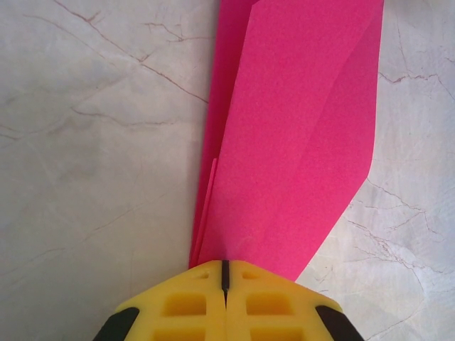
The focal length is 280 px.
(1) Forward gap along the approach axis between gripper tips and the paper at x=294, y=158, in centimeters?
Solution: about 3.2 centimeters
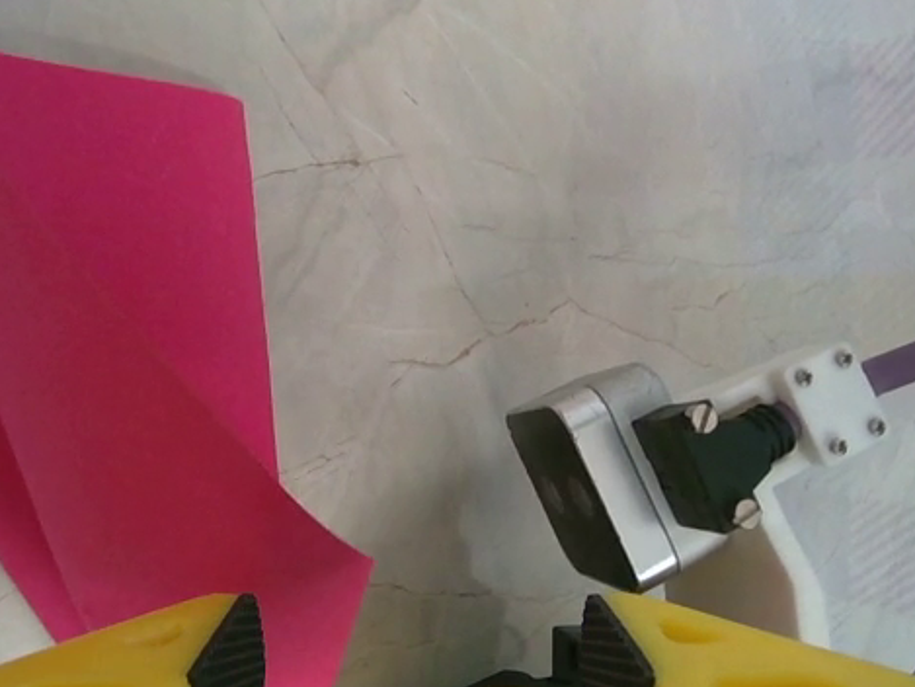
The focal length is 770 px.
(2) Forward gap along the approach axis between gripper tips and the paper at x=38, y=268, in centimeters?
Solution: about 4.4 centimeters
